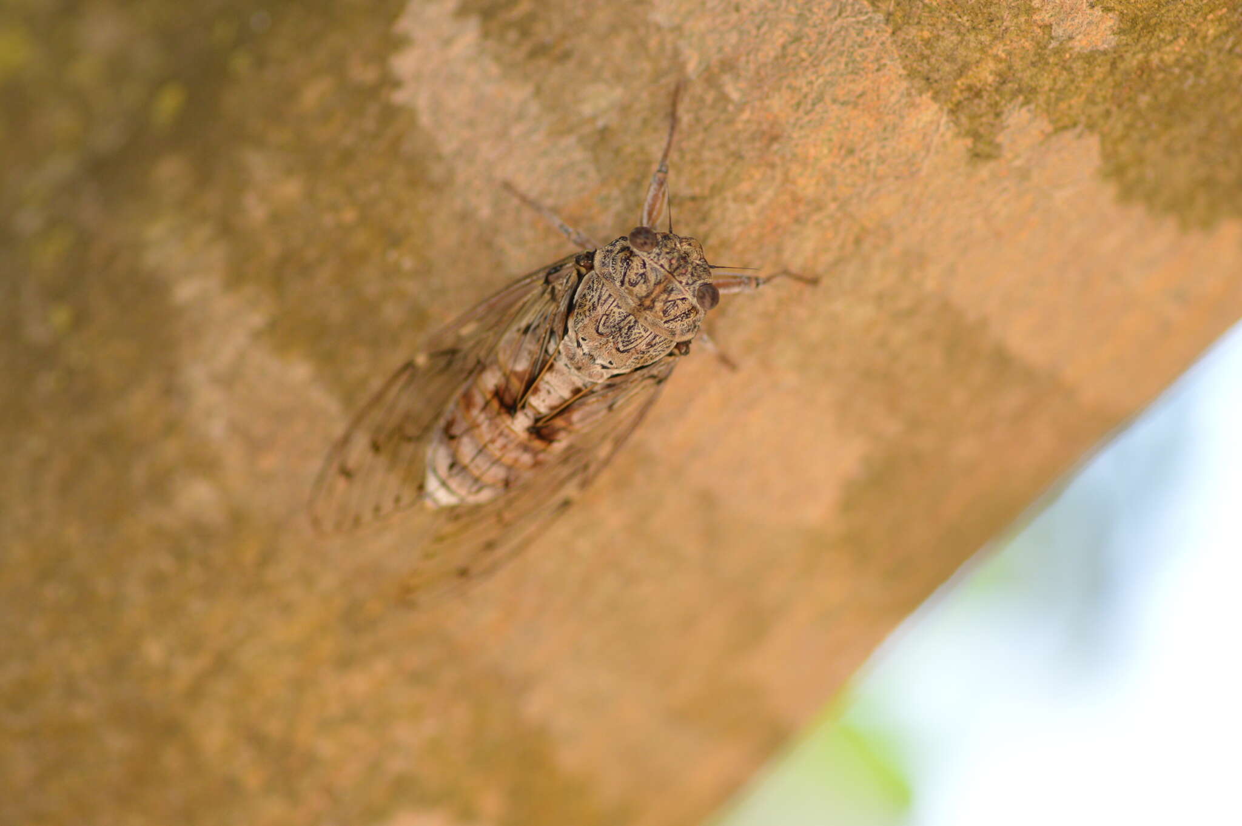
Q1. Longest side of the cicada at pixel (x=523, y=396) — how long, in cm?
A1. 3.5 centimetres, roughly.

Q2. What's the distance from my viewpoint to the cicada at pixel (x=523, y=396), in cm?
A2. Its depth is about 8.0 centimetres.

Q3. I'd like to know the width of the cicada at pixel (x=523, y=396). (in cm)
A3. It's about 1.5 centimetres across.

